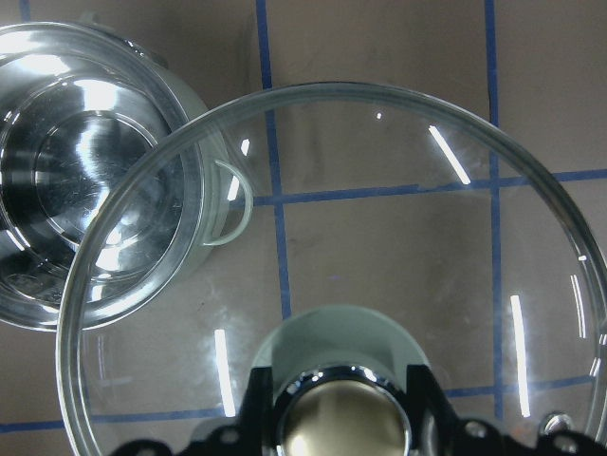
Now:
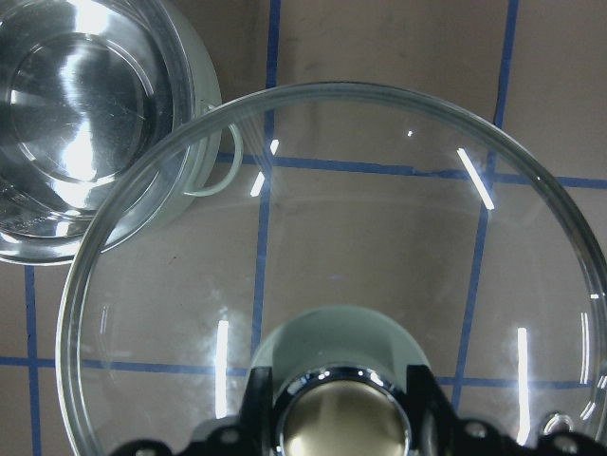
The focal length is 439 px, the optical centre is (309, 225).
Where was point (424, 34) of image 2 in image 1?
[408, 59]
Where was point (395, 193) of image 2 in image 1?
[405, 212]
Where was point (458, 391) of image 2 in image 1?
[500, 399]
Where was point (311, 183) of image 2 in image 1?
[323, 215]
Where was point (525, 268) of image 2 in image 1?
[546, 266]
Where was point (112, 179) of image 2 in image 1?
[136, 239]
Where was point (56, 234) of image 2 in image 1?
[92, 298]
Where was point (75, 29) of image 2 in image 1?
[85, 108]
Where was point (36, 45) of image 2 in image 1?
[52, 127]
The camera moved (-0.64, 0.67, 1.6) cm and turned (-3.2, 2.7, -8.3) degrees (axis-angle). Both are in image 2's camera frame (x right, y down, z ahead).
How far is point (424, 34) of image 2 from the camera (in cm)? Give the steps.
Match in image 1: (408, 59)
Lens distortion: small
Without the rotation = (408, 59) rotated by (3.2, -2.7, 8.3) degrees = (413, 47)
Disparity in y = 47 - 34 = 13 px
Pixels from centre = 47 - 225 = -178 px
Depth = (focal length × move down - pixels from centre × move ahead) / disparity = (439 × 0.67 - (-178) × 1.6) / 13 = (294.13 - (-284.8)) / 13 = 578.93 / 13 = 44.5 cm
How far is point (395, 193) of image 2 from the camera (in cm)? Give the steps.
Match in image 1: (405, 212)
Lens distortion: small
Without the rotation = (405, 212) rotated by (3.2, -2.7, 8.3) degrees = (386, 200)
Disparity in x = 386 - 395 = -9 px, too small to triangulate
Estimated depth ≈ 46.7 cm
